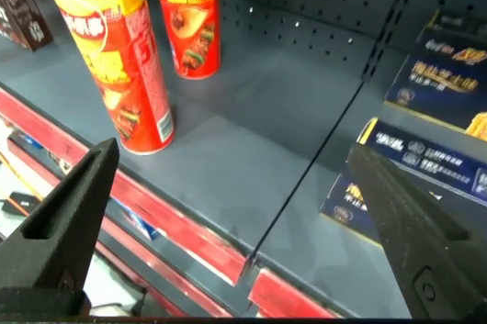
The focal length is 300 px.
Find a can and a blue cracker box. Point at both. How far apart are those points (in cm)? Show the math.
Can: at (107, 17), depth ≈ 22.0 cm
Blue cracker box: at (451, 82), depth ≈ 34.3 cm
Difference in the image plane ≈ 35.2 cm
Depth difference = 34.3 − 22.0 = 12.3 cm
Straight-line distance = √(difference in the image plane² + depth difference²) = √(35.2² + 12.3²) = 37.3 cm
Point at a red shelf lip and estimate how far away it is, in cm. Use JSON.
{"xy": [192, 236], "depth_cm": 31.3}
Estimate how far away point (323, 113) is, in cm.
38.3
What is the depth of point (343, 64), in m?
0.429
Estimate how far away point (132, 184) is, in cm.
33.7
